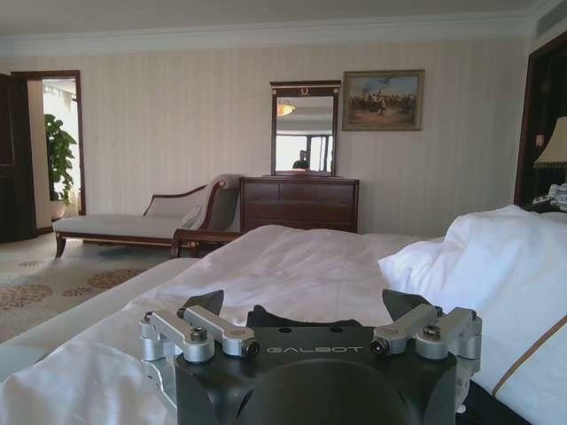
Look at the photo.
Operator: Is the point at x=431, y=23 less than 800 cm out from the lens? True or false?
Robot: true
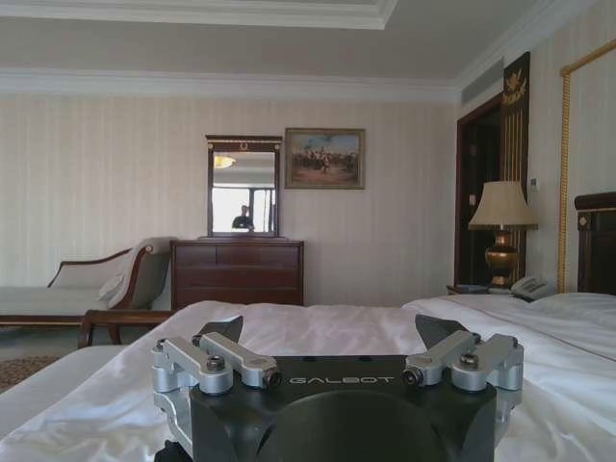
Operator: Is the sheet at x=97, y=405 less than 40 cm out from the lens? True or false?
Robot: false
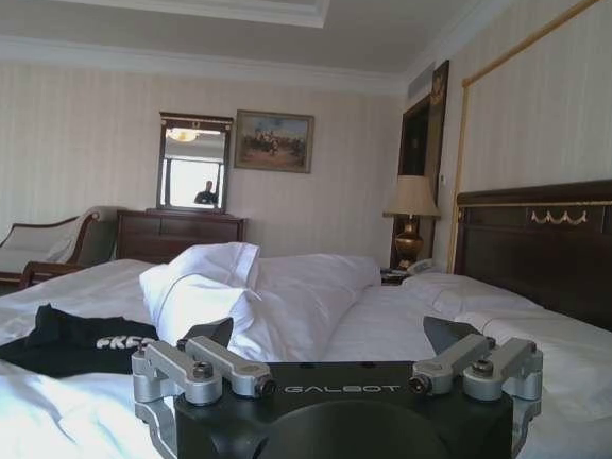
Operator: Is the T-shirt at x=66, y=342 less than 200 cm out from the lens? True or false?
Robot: true
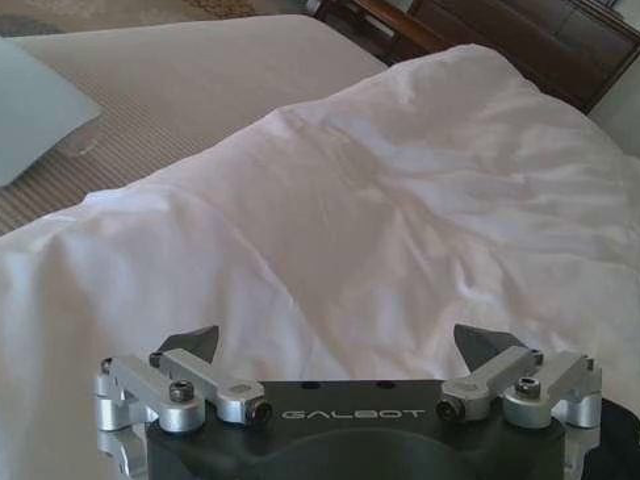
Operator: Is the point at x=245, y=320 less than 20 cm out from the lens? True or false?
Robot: false
